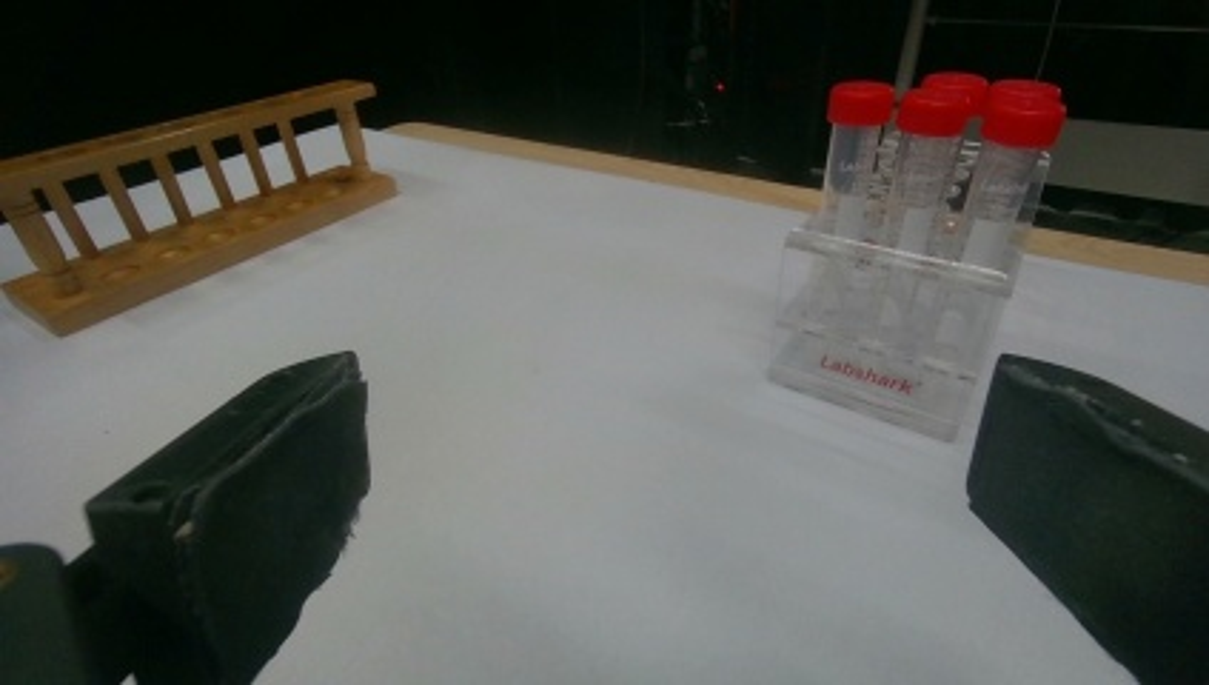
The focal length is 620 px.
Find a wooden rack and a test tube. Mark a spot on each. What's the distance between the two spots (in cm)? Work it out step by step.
Wooden rack: at (86, 286), depth ~ 35.4 cm
Test tube: at (862, 98), depth ~ 20.7 cm
Offset across the image ~ 38.7 cm
Depth offset = 35.4 - 20.7 = 14.7 cm
Straight-line distance = sqrt(offset across the image**2 + depth offset**2) = sqrt(38.7**2 + 14.7**2) = 41.4 cm
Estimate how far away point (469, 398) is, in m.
0.282
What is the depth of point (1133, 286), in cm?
34.0
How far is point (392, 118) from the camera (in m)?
1.559
